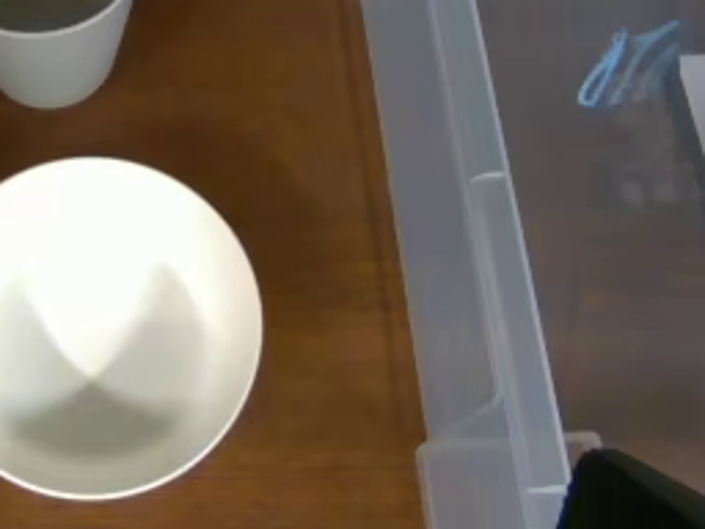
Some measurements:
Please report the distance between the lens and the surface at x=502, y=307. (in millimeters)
251mm
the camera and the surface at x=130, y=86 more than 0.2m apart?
Yes
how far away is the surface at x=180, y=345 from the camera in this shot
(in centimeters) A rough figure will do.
35cm
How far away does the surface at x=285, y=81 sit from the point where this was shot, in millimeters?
398mm
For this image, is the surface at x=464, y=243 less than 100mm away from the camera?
No
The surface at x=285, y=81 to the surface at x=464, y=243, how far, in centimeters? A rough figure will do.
15cm
